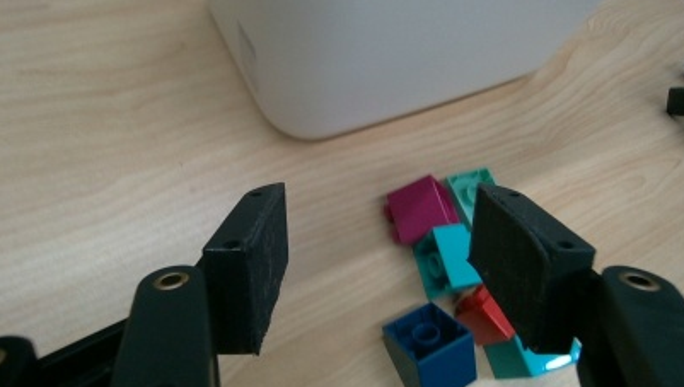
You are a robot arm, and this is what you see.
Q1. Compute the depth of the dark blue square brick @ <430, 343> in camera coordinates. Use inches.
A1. 6.7 in

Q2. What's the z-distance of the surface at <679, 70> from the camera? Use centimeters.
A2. 35.6 cm

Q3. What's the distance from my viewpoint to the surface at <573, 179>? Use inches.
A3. 10.5 in

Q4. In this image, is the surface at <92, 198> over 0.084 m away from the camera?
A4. yes

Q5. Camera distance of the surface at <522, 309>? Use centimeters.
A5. 7.7 cm

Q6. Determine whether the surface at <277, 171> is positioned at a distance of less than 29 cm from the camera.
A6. yes

